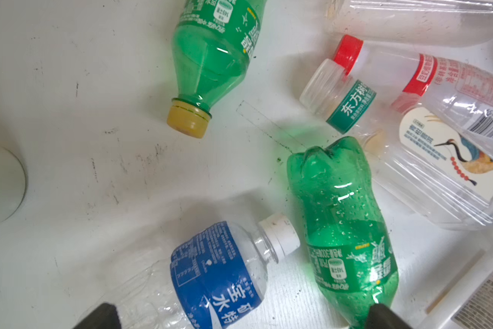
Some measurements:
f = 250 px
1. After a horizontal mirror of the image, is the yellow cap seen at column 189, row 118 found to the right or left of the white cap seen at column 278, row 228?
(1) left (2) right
2
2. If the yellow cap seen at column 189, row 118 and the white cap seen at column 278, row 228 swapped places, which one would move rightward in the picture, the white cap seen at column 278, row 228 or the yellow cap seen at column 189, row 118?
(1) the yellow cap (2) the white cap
1
